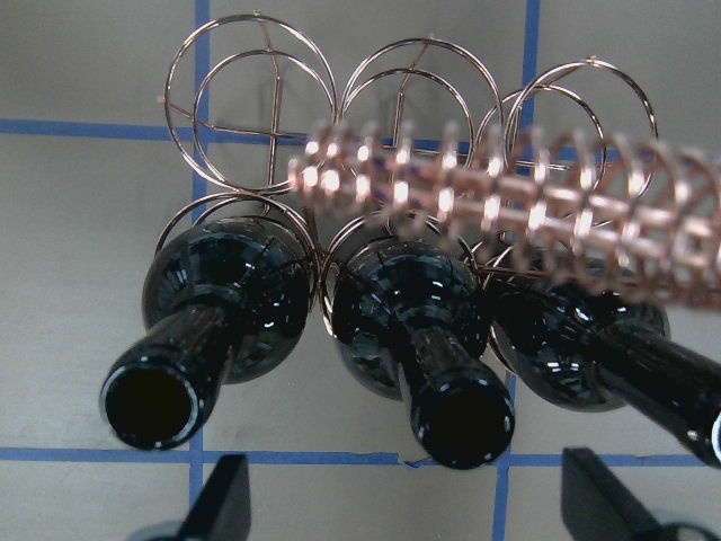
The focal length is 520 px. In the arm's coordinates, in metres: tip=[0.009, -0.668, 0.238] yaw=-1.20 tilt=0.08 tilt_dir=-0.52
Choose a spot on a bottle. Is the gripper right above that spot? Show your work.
Bottle: pixel (227, 292)
Spot straight below the gripper: (380, 392)
Offset right in the image ≈ -0.059 m
Offset up in the image ≈ 0.051 m
Image right, in the arm's axes = (cos(yaw), sin(yaw)) = (cos(-1.20), sin(-1.20)) = (0.362, -0.932)
Image up, in the arm's axes = (-sin(yaw), cos(yaw)) = (0.932, 0.362)
Move = offset right × image right + offset up × image up = -0.059 × (0.362, -0.932) + 0.051 × (0.932, 0.362) = (0.026, 0.073) m
Target = tip + move = (0.009, -0.668) + (0.026, 0.073) = (0.035, -0.595) m
Length of the move = √(0.026² + 0.073²) = 0.077 m
Lined up (within 0.02 m)? 0.077 ≥ 0.02, so no
